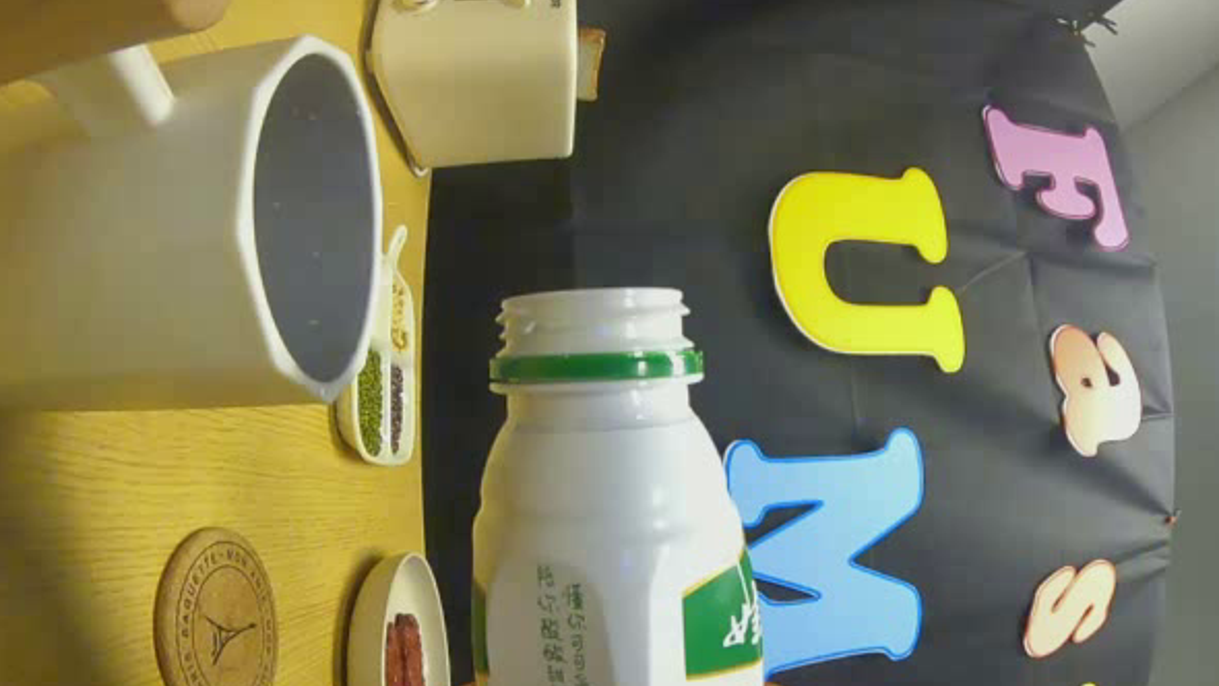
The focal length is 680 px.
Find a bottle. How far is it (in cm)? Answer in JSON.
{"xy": [614, 589], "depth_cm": 9.8}
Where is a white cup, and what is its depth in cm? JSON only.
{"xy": [129, 269], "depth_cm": 8.3}
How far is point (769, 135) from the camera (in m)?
0.797
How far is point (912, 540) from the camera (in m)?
0.822
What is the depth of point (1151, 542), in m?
0.876
